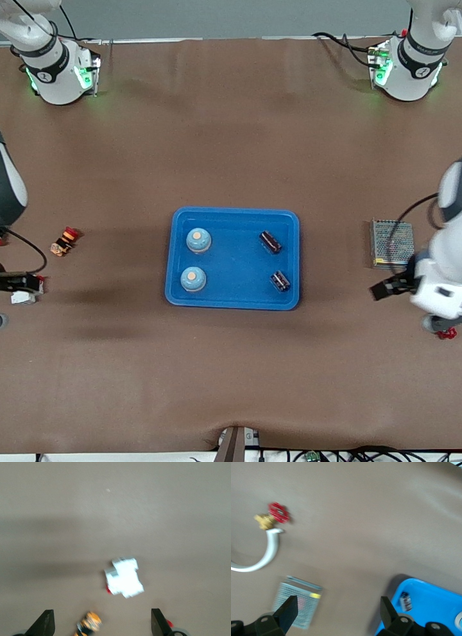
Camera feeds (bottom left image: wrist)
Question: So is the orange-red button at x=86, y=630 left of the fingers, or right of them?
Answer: Left.

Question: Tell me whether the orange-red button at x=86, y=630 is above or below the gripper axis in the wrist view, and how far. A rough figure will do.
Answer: Down by 13 cm.

